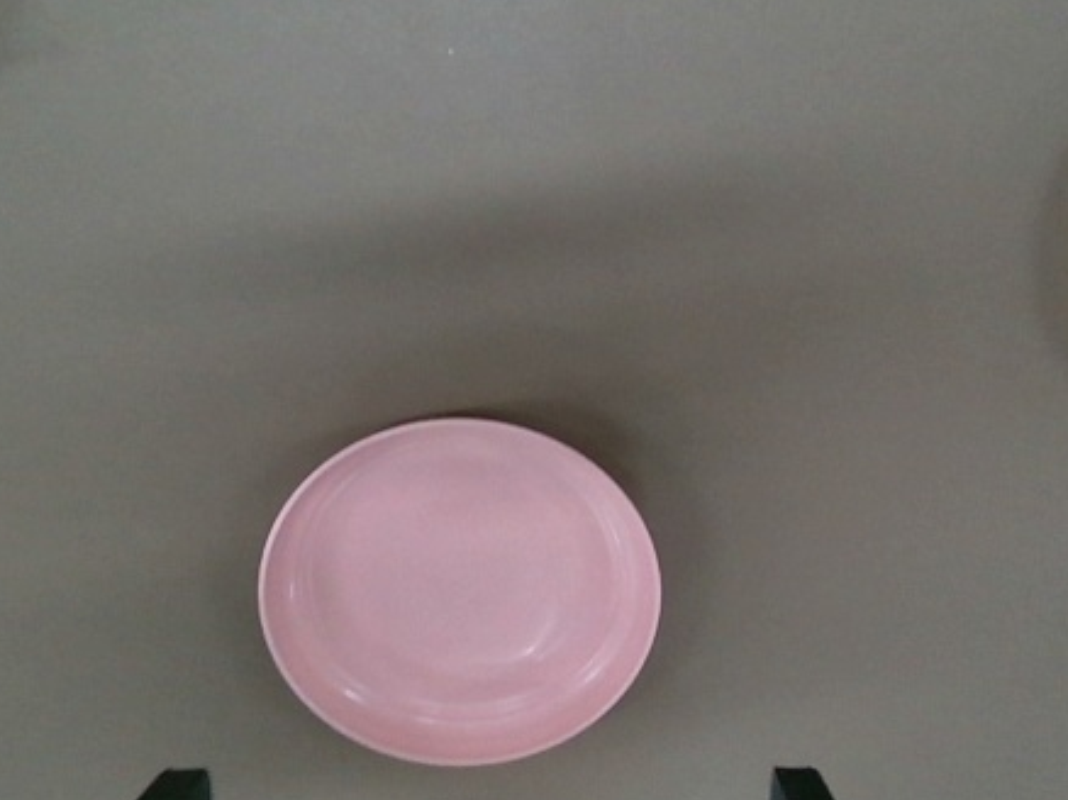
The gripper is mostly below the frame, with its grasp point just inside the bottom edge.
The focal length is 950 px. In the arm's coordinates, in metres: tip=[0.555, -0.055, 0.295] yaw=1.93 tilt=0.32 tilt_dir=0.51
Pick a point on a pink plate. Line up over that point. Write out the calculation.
Pink plate: pixel (459, 589)
Spot straight below the gripper: (496, 313)
Offset right in the picture ≈ -0.026 m
Offset up in the picture ≈ -0.145 m
Picture right, in the arm's axes = (cos(yaw), sin(yaw)) = (cos(1.93), sin(1.93)) = (-0.352, 0.936)
Picture up, in the arm's axes = (-sin(yaw), cos(yaw)) = (-0.936, -0.352)
Move = offset right × picture right + offset up × picture up = -0.026 × (-0.352, 0.936) + (-0.145) × (-0.936, -0.352) = (0.145, 0.027) m
Target = tip + move = (0.555, -0.055) + (0.145, 0.027) = (0.700, -0.028) m
Distance to move = √(0.145² + 0.027²) = 0.147 m
Lined up before the move (within 0.02 m)? 0.147 ≥ 0.02, so no
